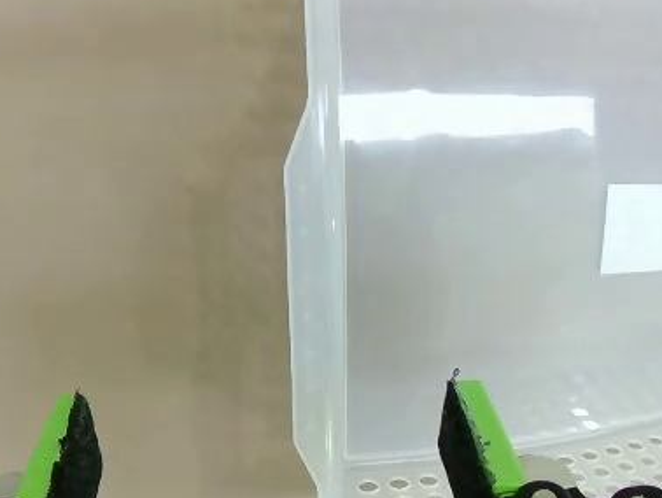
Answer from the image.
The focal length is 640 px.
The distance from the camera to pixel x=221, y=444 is 24 cm.
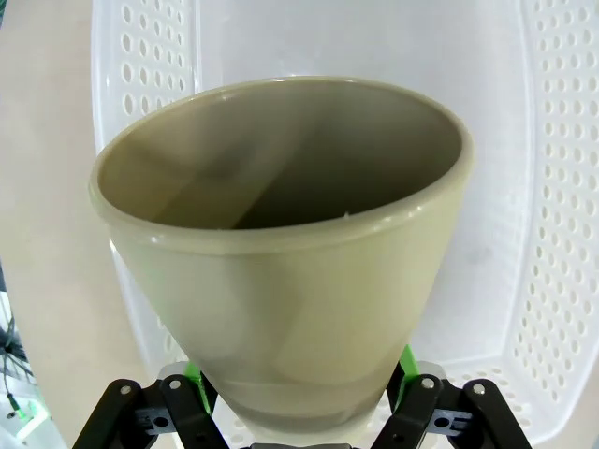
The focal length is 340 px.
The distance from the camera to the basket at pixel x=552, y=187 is 15 cm.
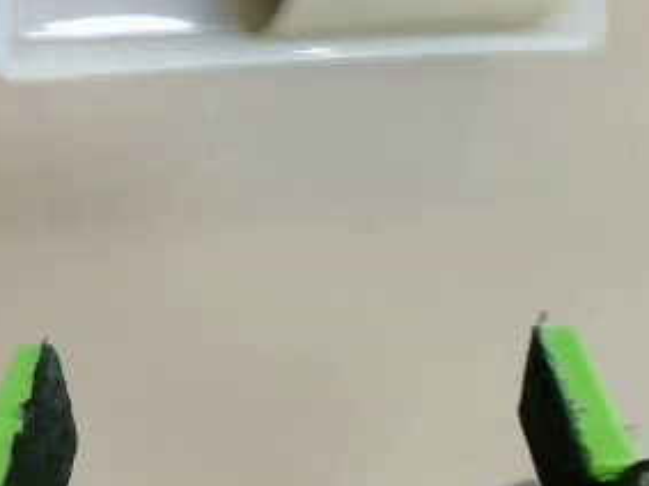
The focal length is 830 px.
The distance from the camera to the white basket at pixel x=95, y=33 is 38 cm.
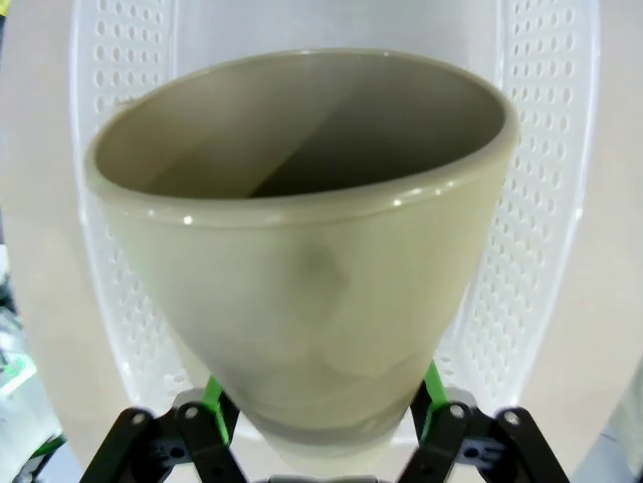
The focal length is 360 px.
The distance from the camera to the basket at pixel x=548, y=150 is 14 cm.
